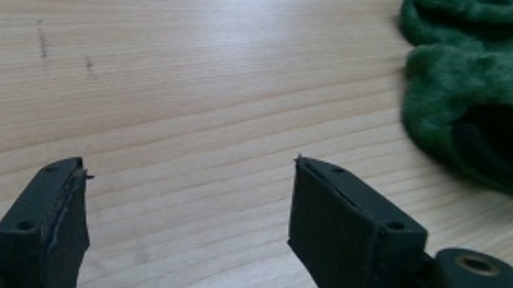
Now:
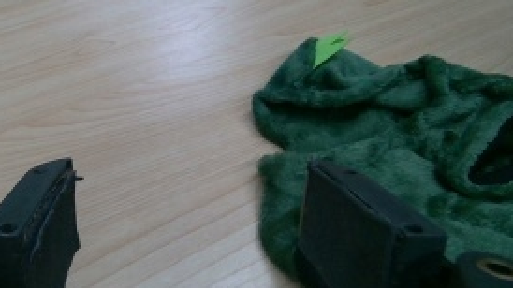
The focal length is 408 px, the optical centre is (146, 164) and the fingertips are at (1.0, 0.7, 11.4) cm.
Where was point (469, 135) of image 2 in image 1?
out of view
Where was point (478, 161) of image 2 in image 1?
out of view
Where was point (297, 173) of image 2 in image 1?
[455, 67]
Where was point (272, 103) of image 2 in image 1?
[423, 8]
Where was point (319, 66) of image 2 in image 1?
out of view
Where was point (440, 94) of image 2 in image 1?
out of view
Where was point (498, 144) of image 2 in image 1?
out of view
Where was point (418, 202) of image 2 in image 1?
out of view
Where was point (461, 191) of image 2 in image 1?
out of view
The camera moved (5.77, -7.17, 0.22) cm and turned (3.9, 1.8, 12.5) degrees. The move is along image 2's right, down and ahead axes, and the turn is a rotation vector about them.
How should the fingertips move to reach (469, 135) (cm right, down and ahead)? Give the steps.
Match in image 1: out of view, so can't triangulate
Depth ~ 20.6 cm
Right of the camera ~ 16.5 cm
Down from the camera ~ -1.5 cm
Offset = (right, down, depth) - fingertips = (16.5, -1.5, 20.6) - (1.0, 0.7, 11.4) = (15.5, -2.2, 9.2) cm
Between the fingers? no
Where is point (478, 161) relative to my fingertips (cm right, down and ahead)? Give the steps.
Match in image 1: out of view, so can't triangulate
Depth ~ 20.8 cm
Right of the camera ~ 17.1 cm
Down from the camera ~ -0.2 cm
Offset = (right, down, depth) - fingertips = (17.1, -0.2, 20.8) - (1.0, 0.7, 11.4) = (16.1, -0.9, 9.4) cm
Between the fingers? no
